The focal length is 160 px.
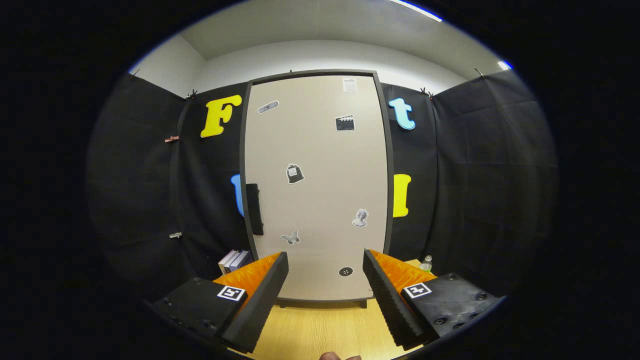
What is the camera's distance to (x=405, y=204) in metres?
0.966

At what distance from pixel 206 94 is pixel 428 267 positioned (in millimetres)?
1718

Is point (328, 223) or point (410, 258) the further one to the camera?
point (410, 258)

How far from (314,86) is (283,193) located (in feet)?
1.062

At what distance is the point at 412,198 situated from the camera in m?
0.968

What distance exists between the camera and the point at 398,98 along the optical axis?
0.908m

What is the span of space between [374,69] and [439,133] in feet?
2.433

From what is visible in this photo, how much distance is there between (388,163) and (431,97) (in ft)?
3.936

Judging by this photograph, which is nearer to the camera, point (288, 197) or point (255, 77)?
point (288, 197)

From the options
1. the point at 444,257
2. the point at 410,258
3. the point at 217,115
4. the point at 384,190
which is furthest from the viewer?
the point at 410,258

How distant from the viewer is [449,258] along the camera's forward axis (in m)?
0.792

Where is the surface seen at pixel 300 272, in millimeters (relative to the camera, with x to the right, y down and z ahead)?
(-67, 275, 397)

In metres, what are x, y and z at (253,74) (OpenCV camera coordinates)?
(-0.484, -0.886, 0.790)

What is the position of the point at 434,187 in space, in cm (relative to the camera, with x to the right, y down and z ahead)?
(78.5, 1.0, 98.3)

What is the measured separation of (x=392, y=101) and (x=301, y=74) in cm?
79.8

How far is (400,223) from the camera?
0.975 m

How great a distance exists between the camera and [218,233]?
82.6 centimetres

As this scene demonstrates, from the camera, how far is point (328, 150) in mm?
362

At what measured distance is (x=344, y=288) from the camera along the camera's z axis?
40.1cm

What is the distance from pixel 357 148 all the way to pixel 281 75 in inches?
13.30

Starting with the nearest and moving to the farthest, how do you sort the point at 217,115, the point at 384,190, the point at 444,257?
the point at 384,190 → the point at 217,115 → the point at 444,257

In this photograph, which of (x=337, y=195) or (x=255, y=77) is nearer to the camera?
(x=337, y=195)

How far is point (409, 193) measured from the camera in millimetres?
962
